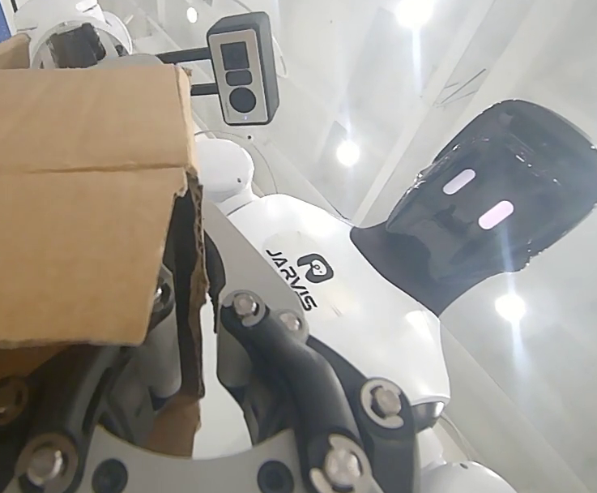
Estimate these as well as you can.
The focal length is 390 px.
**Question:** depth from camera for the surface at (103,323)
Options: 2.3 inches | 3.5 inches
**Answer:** 2.3 inches

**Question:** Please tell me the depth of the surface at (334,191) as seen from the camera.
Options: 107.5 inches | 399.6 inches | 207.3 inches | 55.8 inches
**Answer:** 207.3 inches

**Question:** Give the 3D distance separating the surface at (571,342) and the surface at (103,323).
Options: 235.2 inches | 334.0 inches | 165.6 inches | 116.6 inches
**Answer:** 165.6 inches

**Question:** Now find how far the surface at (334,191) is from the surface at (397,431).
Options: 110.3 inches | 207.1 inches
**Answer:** 207.1 inches

